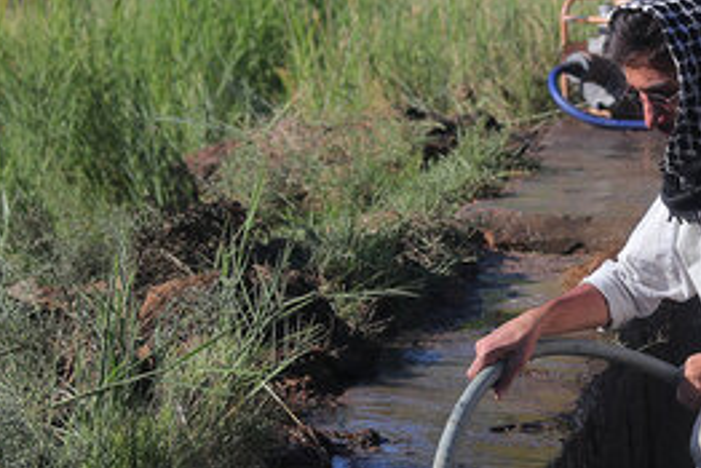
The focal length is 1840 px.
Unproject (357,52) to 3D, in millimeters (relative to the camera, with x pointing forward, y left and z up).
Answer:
(8938, -34, 882)

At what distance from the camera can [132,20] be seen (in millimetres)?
8800

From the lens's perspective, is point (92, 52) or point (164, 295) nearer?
point (164, 295)

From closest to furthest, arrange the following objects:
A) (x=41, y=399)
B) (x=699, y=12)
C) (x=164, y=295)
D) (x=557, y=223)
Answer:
(x=699, y=12), (x=41, y=399), (x=164, y=295), (x=557, y=223)

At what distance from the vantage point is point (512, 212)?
21.1ft

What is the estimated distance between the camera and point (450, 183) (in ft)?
22.4

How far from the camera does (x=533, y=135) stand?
8169 mm

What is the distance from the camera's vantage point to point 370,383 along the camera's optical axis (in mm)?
4805

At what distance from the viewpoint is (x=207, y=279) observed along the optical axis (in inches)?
195

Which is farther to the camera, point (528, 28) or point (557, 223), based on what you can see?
point (528, 28)

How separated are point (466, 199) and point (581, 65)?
0.93 meters

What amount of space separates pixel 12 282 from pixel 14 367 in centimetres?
119

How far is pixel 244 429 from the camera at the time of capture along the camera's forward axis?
13.0 ft

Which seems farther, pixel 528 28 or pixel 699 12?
pixel 528 28

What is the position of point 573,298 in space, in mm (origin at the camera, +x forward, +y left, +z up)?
(3731, -456, -131)

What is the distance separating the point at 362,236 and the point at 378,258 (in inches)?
4.8

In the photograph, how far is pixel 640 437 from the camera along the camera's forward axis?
5334mm

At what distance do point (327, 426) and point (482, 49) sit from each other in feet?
16.4

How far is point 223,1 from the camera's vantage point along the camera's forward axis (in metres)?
9.28

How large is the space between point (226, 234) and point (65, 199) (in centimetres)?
135

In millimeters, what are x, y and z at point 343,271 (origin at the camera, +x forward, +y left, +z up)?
(5412, 19, -110)

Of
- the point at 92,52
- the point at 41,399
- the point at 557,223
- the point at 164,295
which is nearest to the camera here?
the point at 41,399

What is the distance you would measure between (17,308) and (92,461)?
1005 mm
